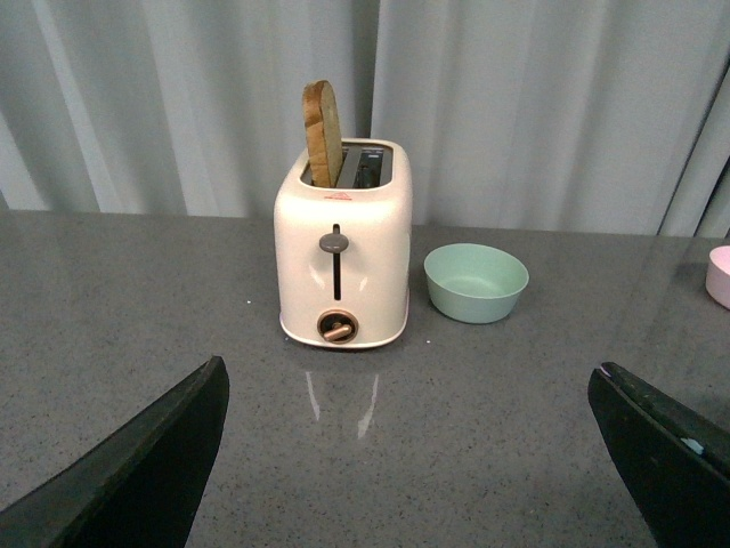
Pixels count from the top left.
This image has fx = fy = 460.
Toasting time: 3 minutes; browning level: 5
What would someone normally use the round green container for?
It is a bowl, normally used for holding or serving food.
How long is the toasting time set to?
The toasting time is 3 minutes.
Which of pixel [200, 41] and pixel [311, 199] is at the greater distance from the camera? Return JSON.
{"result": "pixel [200, 41]"}
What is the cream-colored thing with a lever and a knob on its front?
A toaster.
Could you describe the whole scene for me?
A cream toaster with a slice of bread sticking out of it stands on a dark gray speckled surface, with a mint-green bowl beside it. Part of a pink object shows at the right edge, and pale curtains hang behind. Two dark gripper fingers reach in from the lower left and right.
